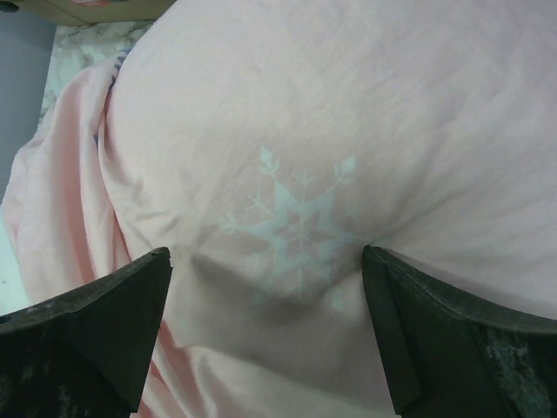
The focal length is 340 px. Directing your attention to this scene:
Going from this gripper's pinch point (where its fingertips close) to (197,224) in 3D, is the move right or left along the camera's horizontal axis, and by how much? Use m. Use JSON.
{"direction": "left", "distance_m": 0.032}

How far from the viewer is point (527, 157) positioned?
11.3cm

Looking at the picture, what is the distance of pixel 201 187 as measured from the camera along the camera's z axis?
0.510 feet

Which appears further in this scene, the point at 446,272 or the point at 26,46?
the point at 26,46

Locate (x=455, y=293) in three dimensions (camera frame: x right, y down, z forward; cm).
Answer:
(4.6, 2.2, 9.0)

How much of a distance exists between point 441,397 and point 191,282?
0.376 ft

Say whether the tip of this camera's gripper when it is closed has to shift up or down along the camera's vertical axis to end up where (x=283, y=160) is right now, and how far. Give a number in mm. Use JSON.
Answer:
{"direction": "up", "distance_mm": 41}

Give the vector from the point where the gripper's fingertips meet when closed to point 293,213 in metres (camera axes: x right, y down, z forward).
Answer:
(0.011, -0.019, -0.007)

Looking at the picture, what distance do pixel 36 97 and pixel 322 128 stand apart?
0.727 metres

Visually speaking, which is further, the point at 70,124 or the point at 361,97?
the point at 70,124

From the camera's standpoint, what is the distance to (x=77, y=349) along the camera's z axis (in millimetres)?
81

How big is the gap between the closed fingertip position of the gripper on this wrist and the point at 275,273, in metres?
0.009

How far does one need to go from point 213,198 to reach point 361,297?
7.6cm

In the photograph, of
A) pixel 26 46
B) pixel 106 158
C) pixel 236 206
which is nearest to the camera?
pixel 236 206

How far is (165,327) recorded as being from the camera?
0.164 m

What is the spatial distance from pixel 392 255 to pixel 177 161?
0.347 feet

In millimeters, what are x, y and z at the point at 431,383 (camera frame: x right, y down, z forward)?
(37, 42, 83)

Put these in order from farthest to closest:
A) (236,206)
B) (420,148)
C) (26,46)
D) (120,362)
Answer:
(26,46) > (236,206) > (420,148) > (120,362)

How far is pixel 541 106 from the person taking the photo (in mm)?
112

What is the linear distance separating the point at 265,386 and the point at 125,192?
11.7 centimetres

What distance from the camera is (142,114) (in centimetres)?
17.7

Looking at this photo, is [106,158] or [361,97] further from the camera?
[106,158]

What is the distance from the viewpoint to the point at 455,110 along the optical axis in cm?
12.0

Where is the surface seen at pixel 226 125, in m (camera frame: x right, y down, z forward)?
(-0.024, -0.038, 0.152)

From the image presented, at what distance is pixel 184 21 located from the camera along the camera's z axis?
0.172 meters

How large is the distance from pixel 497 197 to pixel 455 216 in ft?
0.049

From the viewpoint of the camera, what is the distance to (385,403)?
0.134 m
